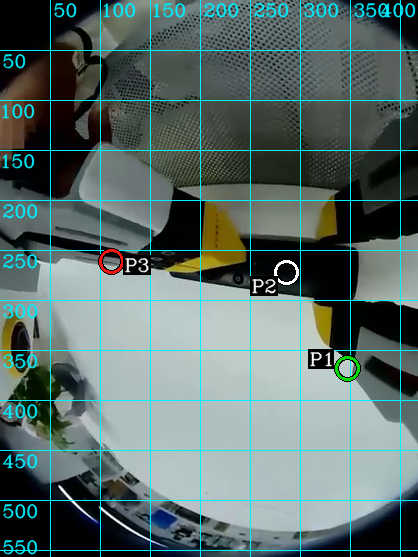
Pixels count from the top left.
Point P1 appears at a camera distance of 111mm.
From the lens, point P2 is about 130mm away.
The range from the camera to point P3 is 85mm.
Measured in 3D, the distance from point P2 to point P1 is 102mm.
